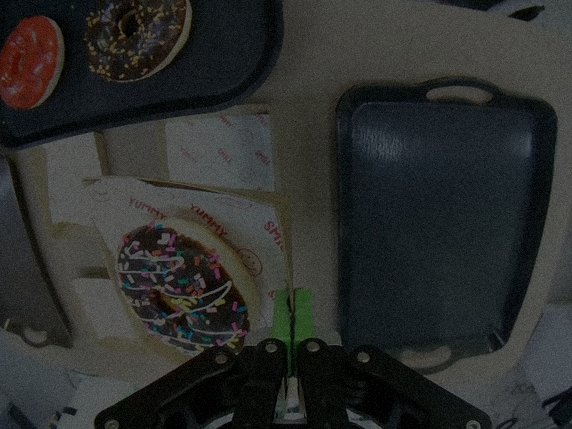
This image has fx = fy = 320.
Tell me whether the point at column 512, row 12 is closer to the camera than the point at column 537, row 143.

Yes

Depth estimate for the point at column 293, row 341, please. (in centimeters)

Around 11.7 cm

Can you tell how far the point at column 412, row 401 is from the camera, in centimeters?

Around 7.8 cm

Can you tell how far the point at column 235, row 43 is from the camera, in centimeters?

Around 29.1 cm

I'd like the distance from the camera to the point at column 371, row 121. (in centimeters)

Around 33.5 cm

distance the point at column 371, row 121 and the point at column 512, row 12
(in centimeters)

Around 23.1 cm

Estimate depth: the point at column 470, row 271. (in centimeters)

Around 39.7 cm

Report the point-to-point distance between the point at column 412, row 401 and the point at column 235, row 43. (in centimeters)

Around 32.7 cm

